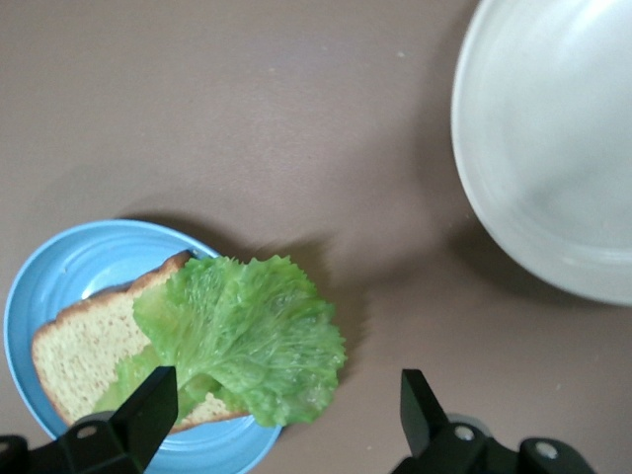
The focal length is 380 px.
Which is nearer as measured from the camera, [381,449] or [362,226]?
[362,226]

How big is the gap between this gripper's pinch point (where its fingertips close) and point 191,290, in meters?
0.089

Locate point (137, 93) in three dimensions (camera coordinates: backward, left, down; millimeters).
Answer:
(-232, 111, -89)

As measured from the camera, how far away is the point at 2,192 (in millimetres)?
263

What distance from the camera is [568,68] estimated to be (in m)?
0.188

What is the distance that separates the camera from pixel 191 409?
0.242 m

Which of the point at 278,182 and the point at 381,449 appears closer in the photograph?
the point at 278,182

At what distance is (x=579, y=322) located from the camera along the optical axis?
0.225m

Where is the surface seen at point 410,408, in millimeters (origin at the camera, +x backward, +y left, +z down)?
(-133, -32, 59)

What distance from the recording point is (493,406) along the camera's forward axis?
248mm

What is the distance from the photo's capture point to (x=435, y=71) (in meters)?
0.203

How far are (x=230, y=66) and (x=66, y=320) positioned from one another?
19.6 centimetres

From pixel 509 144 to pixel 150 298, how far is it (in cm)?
21.6

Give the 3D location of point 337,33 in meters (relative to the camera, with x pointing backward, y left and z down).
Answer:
(-0.207, -0.010, -0.112)

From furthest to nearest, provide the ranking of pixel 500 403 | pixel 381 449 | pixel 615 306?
pixel 381 449 > pixel 500 403 > pixel 615 306

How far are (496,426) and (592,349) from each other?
78 millimetres

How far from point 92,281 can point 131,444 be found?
0.180 m

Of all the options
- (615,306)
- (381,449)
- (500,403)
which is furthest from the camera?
(381,449)

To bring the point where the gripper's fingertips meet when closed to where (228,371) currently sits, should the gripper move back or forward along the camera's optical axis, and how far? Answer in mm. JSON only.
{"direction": "forward", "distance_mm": 56}

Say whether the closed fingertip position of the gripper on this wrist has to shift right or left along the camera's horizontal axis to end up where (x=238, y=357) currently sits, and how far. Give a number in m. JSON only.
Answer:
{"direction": "left", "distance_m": 0.035}

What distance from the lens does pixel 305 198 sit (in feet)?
0.763

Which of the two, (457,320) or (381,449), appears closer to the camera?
(457,320)

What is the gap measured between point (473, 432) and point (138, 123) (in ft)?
0.783

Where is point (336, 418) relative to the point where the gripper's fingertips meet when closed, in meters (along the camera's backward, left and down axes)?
(-0.105, -0.023, 0.067)

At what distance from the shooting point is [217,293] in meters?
0.213

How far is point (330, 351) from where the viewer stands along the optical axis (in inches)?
9.03

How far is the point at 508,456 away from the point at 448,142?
0.158m
